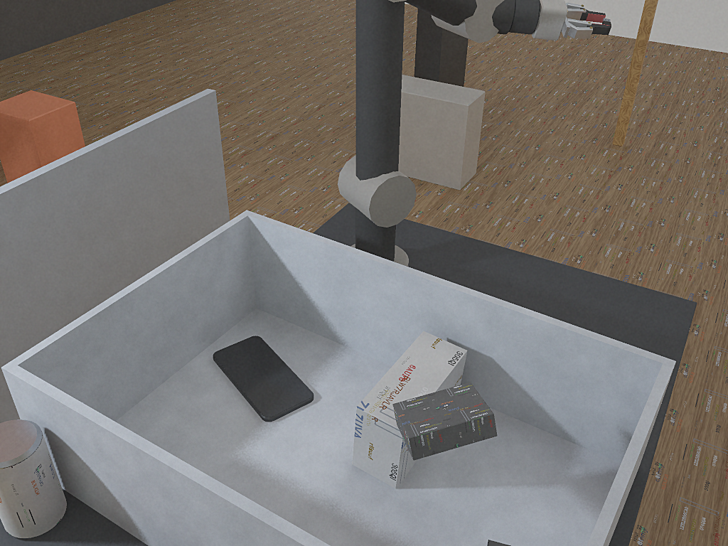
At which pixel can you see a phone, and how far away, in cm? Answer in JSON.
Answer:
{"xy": [263, 378], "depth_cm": 96.8}

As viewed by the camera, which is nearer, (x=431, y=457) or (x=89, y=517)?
(x=89, y=517)

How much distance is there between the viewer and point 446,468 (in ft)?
2.809

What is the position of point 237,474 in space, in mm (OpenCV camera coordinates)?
(-150, 240, 844)

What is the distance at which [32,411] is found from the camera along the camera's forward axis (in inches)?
29.98

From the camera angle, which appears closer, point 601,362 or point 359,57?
point 601,362

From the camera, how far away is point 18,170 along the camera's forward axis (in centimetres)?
272.9

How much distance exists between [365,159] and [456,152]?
1.752m

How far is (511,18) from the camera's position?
1.154 metres

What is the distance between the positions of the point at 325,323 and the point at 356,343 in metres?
0.056

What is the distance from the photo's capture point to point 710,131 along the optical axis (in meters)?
3.327

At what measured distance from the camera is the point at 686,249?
97.66 inches

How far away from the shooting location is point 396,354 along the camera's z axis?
988 mm

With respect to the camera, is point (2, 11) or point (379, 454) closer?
point (379, 454)

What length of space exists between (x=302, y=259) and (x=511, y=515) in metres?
0.434

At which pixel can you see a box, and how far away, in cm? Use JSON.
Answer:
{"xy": [444, 420], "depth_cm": 71.8}

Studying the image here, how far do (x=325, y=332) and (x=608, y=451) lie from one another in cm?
41.9

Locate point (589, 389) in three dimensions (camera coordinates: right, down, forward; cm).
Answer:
(26.5, 13.7, 83.7)

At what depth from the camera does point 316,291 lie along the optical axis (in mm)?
1016
